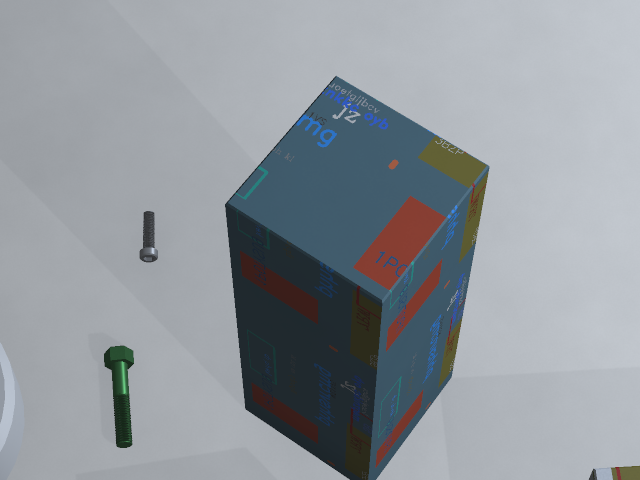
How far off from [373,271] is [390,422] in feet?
0.47

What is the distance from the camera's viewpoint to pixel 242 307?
670 mm

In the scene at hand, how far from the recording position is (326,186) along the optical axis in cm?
60.2

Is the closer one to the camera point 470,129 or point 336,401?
point 336,401

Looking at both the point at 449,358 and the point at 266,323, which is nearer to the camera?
the point at 266,323

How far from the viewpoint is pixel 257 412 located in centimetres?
76.3

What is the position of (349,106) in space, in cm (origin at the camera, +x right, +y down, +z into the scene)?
(1.1, -5.2, 62.0)

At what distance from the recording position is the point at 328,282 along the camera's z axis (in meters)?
0.59

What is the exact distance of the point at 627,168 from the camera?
83.8cm

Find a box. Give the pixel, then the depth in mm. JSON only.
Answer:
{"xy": [352, 276], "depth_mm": 584}

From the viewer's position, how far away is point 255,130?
0.85m

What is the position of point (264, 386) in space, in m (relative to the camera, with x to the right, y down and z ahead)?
(-0.025, 0.067, 0.728)

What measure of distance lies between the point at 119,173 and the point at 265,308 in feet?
0.69

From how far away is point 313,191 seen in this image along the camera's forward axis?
60.1 centimetres

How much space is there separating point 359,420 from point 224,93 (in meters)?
0.24

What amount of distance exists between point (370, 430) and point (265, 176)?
0.14 metres

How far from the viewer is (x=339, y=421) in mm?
702

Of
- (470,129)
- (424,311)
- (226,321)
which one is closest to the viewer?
(424,311)
